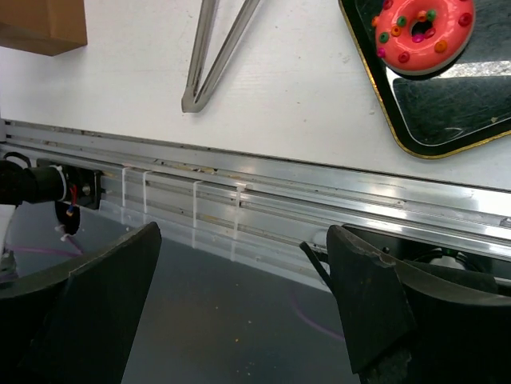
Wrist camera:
> In a mirror-image copy of this photo, is the aluminium rail at x=319, y=192 to the left or right of the donut at x=423, y=33?
Right.
> If pixel rows were numbered from the bottom of the photo upward, which of the aluminium rail at x=319, y=192 or the donut at x=423, y=33 would sit on a higher-numbered row?
The donut.
> Which side of the donut at x=423, y=33 do I nudge, right or left, so it ends up farther from the middle of the image?
Left.
